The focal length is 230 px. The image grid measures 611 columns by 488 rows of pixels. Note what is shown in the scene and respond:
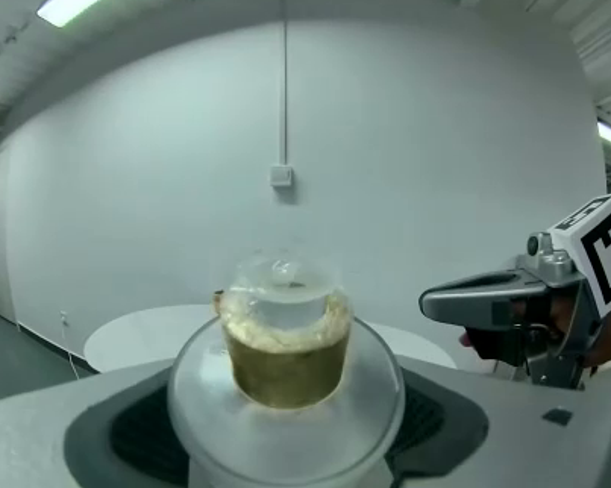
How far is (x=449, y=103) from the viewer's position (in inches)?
33.85

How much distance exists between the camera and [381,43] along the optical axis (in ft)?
2.825

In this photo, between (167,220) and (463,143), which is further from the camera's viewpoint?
(167,220)

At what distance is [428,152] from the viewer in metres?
0.893

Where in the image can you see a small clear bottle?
(287, 381)

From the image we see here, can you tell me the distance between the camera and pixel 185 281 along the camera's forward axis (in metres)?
1.048

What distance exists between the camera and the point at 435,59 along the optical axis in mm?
841

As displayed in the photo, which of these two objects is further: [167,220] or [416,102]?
[167,220]

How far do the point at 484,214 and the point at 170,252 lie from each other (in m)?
1.499

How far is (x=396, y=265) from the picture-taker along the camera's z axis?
3.101 ft

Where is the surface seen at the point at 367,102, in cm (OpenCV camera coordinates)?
(28.0, -61.6, 90.0)

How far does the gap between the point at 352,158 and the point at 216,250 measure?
0.740m

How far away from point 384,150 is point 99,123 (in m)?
1.695

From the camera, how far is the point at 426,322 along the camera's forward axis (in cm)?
95.0

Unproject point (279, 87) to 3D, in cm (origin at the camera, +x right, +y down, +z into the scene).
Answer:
(-10.6, -72.6, 93.1)

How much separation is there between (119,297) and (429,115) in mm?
1903

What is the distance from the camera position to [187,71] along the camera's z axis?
0.967 m
